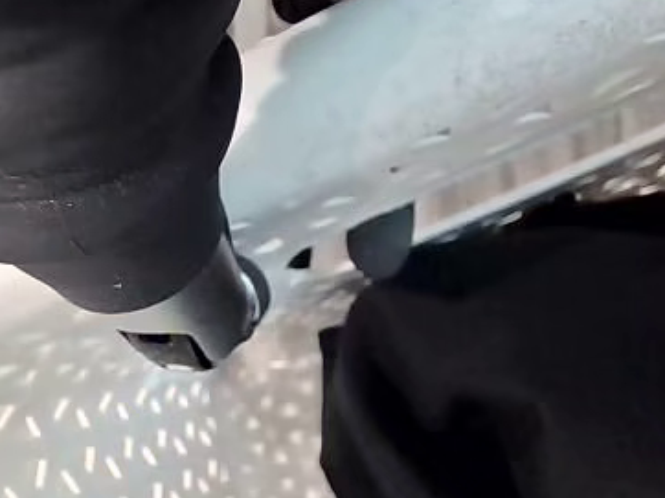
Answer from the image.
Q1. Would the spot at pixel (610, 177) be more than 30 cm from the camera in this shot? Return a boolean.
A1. false

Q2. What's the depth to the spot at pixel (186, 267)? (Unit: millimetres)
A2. 74 mm.

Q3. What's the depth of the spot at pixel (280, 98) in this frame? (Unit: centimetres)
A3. About 8.9 cm from the camera.

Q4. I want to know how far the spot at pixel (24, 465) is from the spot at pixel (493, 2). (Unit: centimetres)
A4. Looks like 14.5 cm.

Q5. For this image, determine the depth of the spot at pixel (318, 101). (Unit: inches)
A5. That's 3.5 in.

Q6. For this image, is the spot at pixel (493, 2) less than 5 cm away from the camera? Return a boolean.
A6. false

